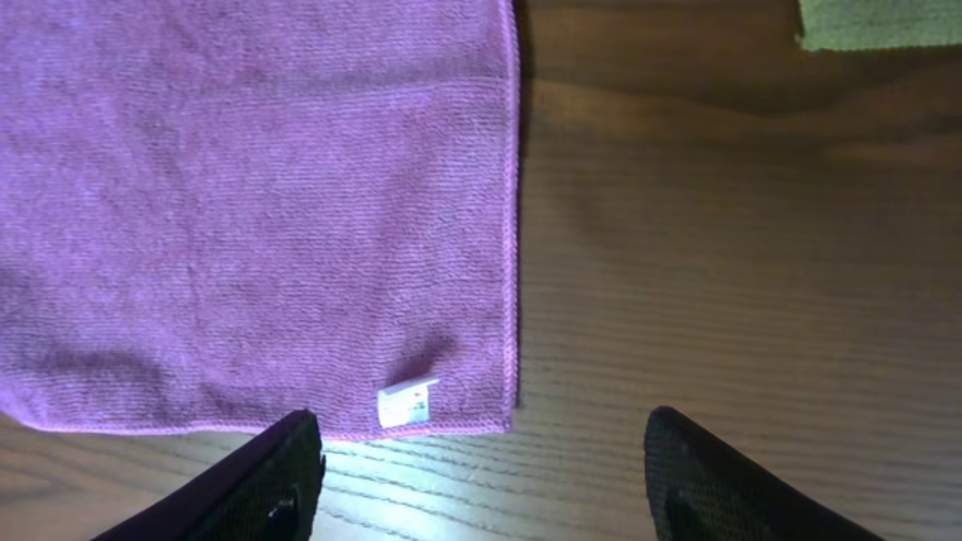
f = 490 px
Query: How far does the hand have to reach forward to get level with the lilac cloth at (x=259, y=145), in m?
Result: approx. 0.127 m
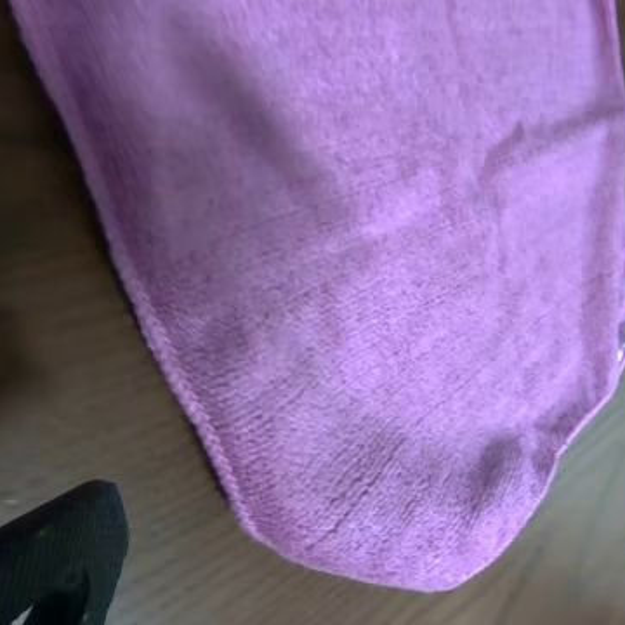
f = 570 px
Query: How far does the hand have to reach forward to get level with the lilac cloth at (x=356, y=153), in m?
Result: approx. 0.111 m
